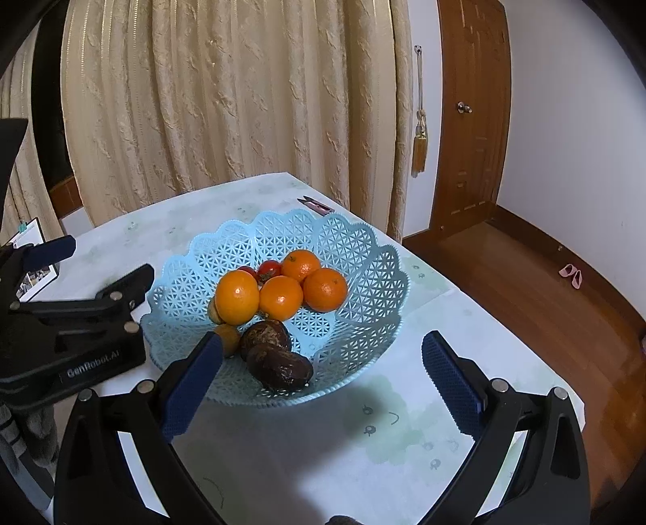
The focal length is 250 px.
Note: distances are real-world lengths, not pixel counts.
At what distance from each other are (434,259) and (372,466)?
1.55 meters

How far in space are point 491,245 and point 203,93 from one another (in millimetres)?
2009

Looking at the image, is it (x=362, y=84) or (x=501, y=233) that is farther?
(x=501, y=233)

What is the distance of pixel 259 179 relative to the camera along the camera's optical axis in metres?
0.53

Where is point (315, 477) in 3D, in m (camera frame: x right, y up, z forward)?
(-0.003, -0.130, 0.111)

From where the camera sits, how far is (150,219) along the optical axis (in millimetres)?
423

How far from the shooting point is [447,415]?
0.441ft

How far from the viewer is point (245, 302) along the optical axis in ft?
0.59

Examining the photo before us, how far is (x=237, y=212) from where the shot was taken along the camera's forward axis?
1.325 feet

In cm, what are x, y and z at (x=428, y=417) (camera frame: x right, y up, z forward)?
(7.4, -10.5, 13.6)

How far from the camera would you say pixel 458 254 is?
153.0 centimetres

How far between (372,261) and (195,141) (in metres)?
0.72

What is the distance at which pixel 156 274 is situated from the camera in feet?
0.93

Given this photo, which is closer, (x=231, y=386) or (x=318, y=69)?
(x=231, y=386)

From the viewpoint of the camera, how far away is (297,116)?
673 mm

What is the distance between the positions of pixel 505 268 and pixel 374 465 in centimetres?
178.5

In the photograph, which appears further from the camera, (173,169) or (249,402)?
(173,169)

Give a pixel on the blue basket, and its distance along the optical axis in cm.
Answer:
(363, 258), 23.0 cm
